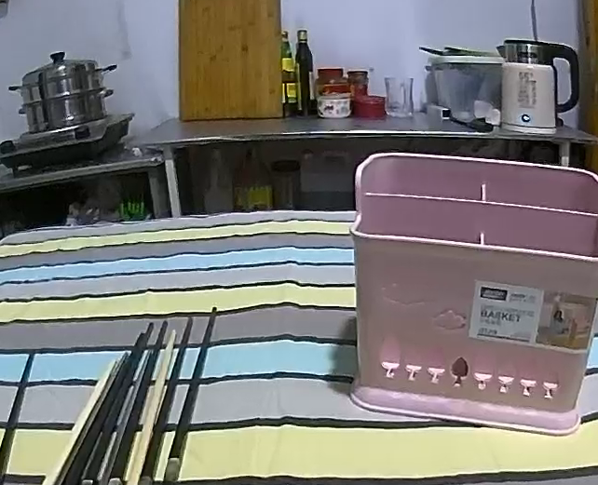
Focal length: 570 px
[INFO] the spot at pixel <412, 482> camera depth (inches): 11
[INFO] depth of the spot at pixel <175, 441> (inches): 12
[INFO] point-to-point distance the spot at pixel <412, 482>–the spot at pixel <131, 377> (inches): 8
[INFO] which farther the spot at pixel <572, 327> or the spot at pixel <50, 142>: spot at pixel <50, 142>
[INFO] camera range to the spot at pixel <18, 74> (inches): 68
